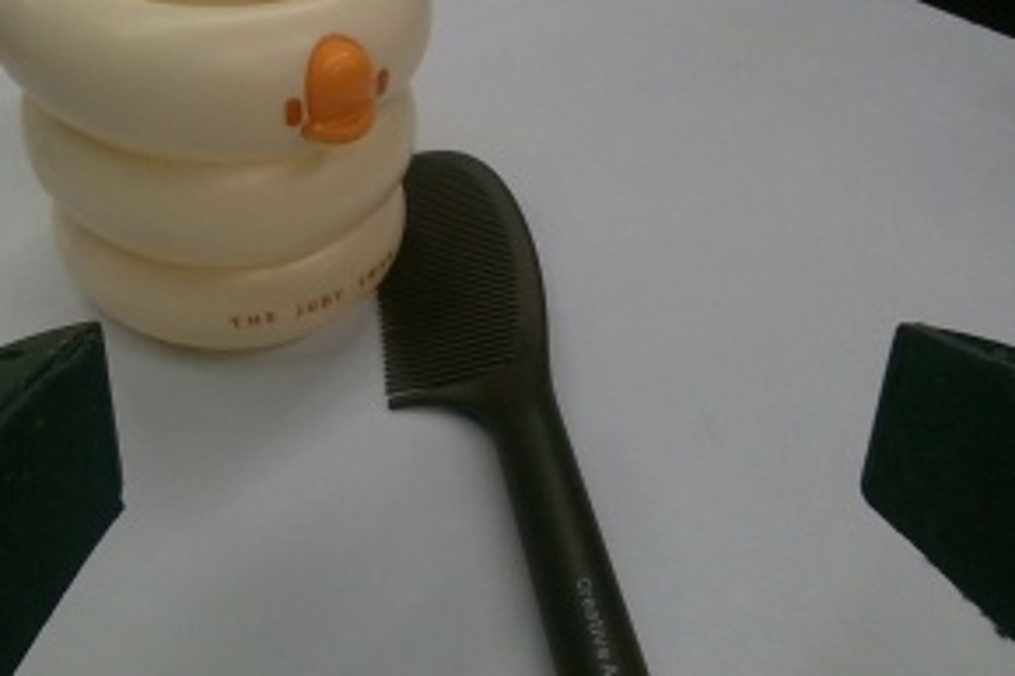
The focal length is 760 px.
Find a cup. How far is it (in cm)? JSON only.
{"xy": [211, 117], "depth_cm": 15.3}
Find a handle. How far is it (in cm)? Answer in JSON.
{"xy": [568, 576], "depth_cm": 16.6}
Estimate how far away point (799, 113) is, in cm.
32.6
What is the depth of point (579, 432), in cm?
20.8
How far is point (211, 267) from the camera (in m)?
0.190
